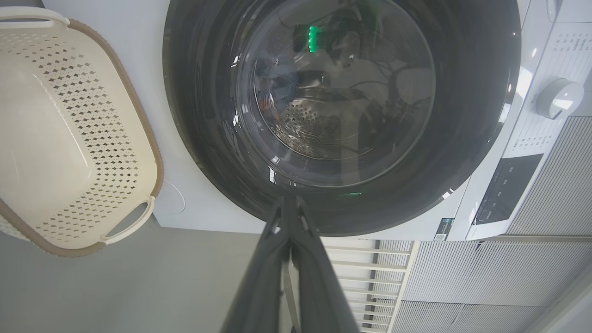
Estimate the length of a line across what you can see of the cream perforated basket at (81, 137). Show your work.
Physical size ≈ 30.5 cm
Endpoints: (81, 23), (81, 255)
Size in the image = 255 − 23 = 232 px
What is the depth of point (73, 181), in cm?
39.2
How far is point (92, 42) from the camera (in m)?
0.305
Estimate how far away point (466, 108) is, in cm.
28.7
